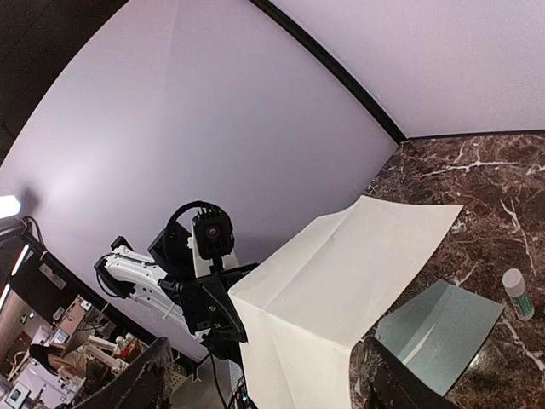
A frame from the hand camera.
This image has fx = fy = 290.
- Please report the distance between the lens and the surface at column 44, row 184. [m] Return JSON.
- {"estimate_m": 0.699}
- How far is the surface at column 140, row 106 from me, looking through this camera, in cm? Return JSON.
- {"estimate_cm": 73.0}
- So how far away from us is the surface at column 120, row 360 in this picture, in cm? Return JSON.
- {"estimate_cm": 121.3}
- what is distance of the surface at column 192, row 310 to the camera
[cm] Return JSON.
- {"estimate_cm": 30.1}
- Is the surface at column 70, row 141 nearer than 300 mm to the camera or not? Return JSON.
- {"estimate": false}
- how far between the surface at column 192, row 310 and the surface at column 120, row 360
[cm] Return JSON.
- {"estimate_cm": 130.6}
